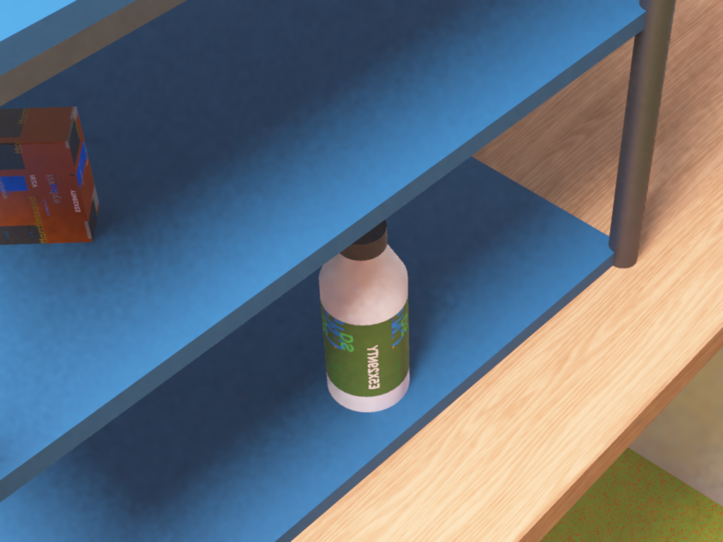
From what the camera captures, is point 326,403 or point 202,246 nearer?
point 202,246

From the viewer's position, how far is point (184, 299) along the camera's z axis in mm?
669

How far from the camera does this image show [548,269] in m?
0.955

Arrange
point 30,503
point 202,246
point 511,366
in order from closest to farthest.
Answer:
point 202,246
point 30,503
point 511,366

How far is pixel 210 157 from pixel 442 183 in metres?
0.312

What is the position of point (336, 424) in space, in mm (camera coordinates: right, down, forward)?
(-16, 96, 867)

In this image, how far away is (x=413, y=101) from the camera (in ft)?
2.524

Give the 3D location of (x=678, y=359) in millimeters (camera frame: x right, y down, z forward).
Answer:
(208, 58, 911)

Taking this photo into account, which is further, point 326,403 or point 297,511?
point 326,403

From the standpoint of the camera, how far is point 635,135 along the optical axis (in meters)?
0.887

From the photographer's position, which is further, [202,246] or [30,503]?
[30,503]

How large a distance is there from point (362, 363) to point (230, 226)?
17.0 centimetres

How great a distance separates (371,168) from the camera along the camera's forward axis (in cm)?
73.1

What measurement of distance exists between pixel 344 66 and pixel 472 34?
7.9 centimetres

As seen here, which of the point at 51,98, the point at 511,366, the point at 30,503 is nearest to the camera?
the point at 51,98

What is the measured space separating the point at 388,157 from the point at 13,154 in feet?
0.644

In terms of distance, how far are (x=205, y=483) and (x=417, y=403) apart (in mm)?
142

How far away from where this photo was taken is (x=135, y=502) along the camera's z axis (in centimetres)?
83.1

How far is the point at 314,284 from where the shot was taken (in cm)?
95.3

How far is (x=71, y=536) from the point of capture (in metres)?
0.816

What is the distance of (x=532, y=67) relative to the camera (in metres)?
0.787

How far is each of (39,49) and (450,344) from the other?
46.8 cm

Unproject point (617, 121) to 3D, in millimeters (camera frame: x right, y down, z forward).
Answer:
(200, -116, 1084)
